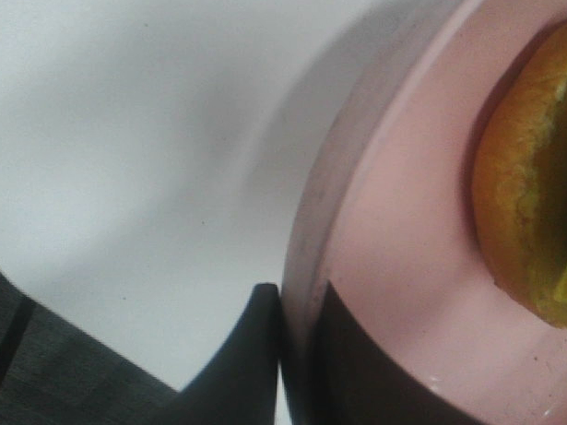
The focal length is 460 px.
Q: Order the bun at pixel <517, 201> and the spot at <456, 289> by distance to the camera: which is closest?
A: The bun at pixel <517, 201>.
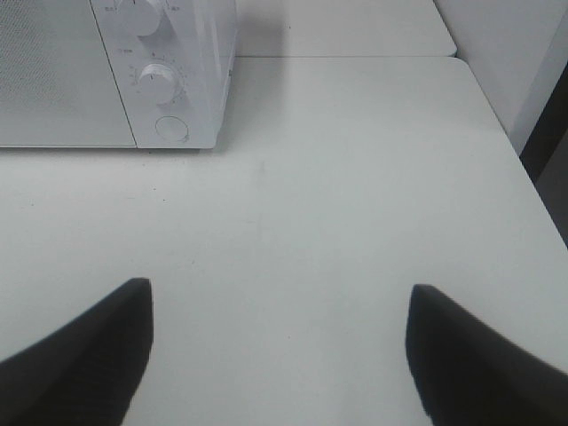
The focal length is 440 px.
Q: Order the spot at <414, 409> and the spot at <65, 138> by distance to the camera: which is closest?
A: The spot at <414, 409>.
